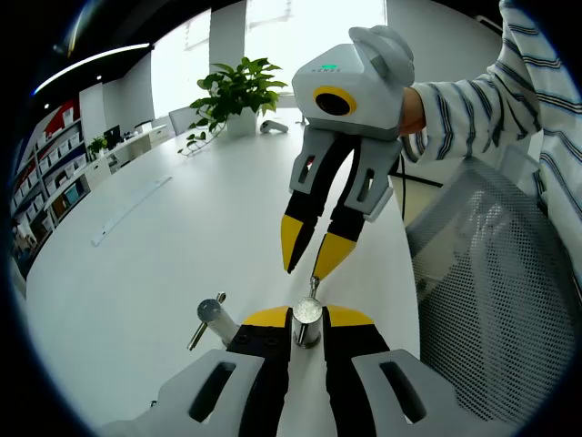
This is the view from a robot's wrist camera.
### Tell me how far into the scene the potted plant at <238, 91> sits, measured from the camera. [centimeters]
62.6 cm

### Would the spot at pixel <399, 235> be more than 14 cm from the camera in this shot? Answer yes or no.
yes

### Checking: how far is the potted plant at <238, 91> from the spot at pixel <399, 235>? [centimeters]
78.4 cm

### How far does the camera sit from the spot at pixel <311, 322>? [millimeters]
114 mm

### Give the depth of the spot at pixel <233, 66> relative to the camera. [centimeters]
190.0 cm

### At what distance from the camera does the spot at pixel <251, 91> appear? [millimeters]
660 mm

